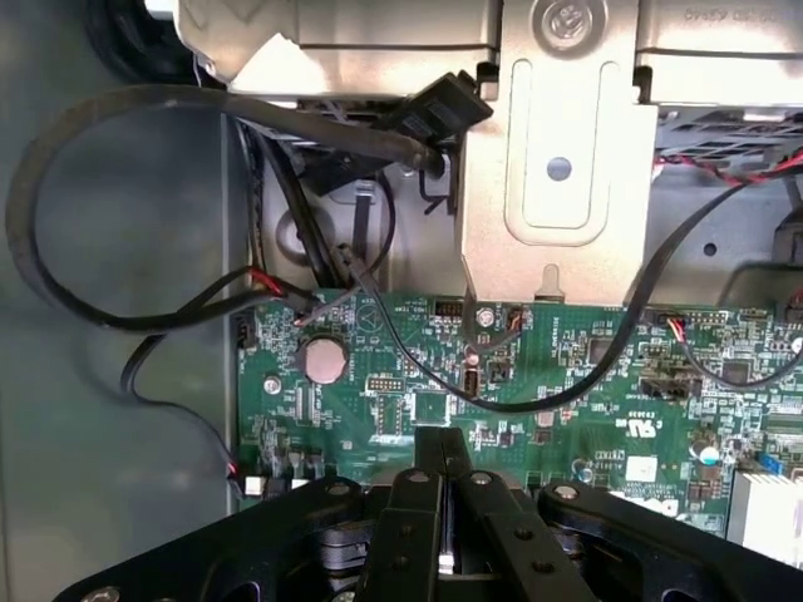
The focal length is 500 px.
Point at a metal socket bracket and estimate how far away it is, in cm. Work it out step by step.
Position in the image: (558, 166)
Edges: (466, 141), (652, 159)
Size in the image = sqrt((652 - 466)**2 + (159 - 141)**2) = 187 px
True size ~ 4.8 cm
Depth = focal length * true size / size in the image = 500 * 4.8 / 187 = 12.8 cm
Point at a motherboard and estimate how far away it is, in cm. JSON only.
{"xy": [333, 401], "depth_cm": 22.8}
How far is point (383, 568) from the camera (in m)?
0.075
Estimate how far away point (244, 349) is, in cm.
22.4
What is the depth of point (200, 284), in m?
0.191
